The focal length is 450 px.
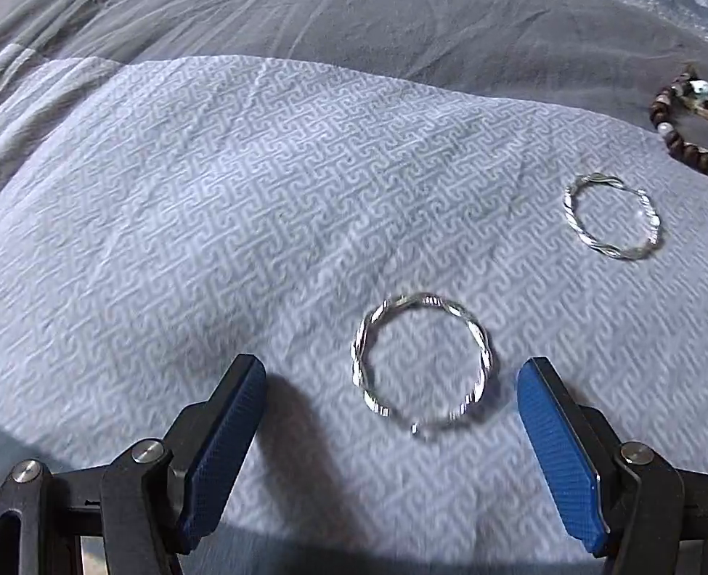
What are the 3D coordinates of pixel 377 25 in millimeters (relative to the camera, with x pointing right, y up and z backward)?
(10, 135, -204)

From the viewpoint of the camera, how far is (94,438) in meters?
0.11

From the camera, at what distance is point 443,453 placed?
10.9 cm

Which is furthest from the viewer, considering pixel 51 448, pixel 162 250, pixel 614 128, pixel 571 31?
pixel 571 31

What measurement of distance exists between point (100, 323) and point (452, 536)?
11.9 cm

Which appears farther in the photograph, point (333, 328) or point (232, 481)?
point (333, 328)

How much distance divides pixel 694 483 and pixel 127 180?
19.5cm

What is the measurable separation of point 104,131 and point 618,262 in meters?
0.21

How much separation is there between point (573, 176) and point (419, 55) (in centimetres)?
9.4

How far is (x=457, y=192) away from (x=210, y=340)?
94 millimetres

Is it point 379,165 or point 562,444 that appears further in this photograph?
point 379,165

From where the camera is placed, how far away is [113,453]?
108 millimetres

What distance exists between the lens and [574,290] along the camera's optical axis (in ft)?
0.43

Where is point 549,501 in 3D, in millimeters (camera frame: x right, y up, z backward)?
(50, -58, -101)

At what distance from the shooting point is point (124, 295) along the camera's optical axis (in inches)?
5.15

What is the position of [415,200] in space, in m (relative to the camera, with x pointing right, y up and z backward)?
(0.021, 0.029, -0.148)

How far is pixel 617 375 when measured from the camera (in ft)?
0.38

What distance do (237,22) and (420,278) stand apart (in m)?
0.18

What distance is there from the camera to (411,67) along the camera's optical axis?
7.33 inches

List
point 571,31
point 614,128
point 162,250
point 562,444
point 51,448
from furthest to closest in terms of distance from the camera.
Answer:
point 571,31 > point 614,128 > point 162,250 > point 51,448 > point 562,444

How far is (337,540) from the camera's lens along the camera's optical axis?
99mm

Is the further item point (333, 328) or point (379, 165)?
point (379, 165)

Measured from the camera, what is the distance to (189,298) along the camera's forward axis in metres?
0.13
